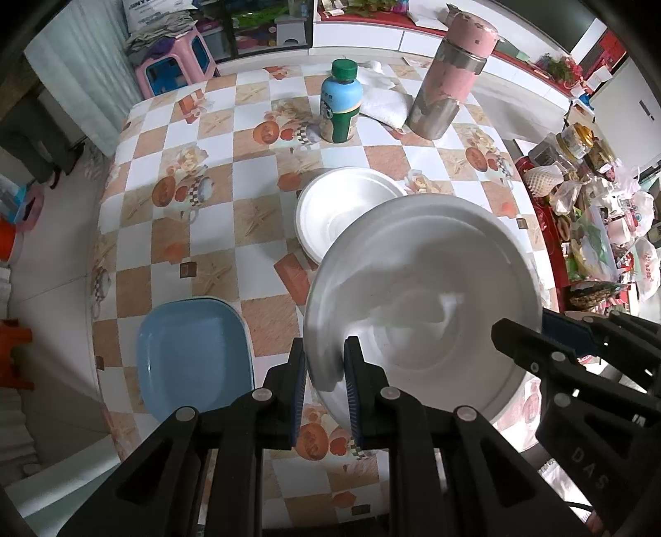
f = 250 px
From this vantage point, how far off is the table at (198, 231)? 29.3 cm.
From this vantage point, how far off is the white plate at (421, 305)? 15.0 cm.
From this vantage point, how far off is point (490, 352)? 13.0 cm.
